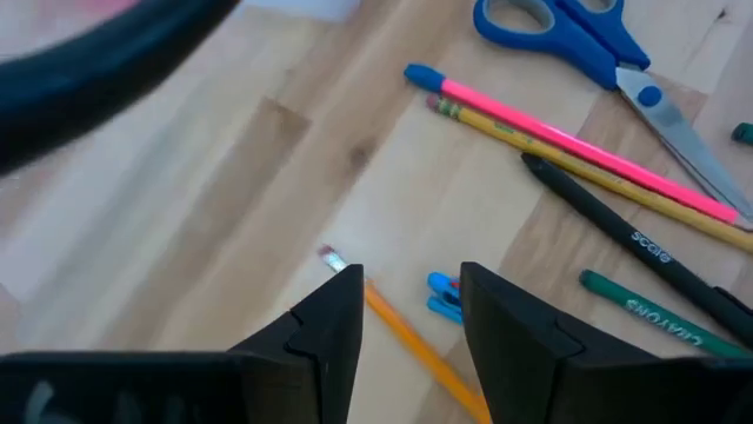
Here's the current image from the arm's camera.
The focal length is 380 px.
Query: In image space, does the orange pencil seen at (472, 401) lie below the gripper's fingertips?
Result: yes
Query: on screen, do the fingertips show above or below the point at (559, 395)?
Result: above
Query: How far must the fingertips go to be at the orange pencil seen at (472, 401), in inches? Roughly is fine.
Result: approx. 4 in
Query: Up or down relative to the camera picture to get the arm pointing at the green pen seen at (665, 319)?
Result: down
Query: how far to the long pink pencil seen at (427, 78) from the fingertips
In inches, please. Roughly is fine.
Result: approx. 6 in
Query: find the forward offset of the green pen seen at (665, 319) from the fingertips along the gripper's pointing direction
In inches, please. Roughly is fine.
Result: approx. 2 in
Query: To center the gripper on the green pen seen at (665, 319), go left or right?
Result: right
